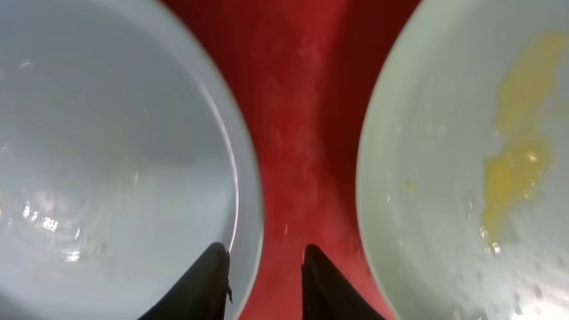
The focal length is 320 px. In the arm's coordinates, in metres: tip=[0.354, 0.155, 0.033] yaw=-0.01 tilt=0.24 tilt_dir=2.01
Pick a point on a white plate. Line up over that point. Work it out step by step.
White plate: at (118, 145)
Going straight down, the gripper lands at: (271, 208)
Offset right in the picture ≈ -0.052 m
Offset up in the picture ≈ 0.029 m
Picture right, in the arm's axes = (cos(yaw), sin(yaw)) = (cos(-0.01), sin(-0.01)) = (1.000, -0.010)
Picture up, in the arm's axes = (-sin(yaw), cos(yaw)) = (0.010, 1.000)
Move = offset right × picture right + offset up × picture up = -0.052 × (1.000, -0.010) + 0.029 × (0.010, 1.000) = (-0.052, 0.030) m
New position = tip + move = (0.354, 0.155) + (-0.052, 0.030) = (0.302, 0.185) m
Length of the move = √((-0.052)² + 0.030²) = 0.060 m
Lined up already (within 0.02 m)? 0.060 ≥ 0.02, so no
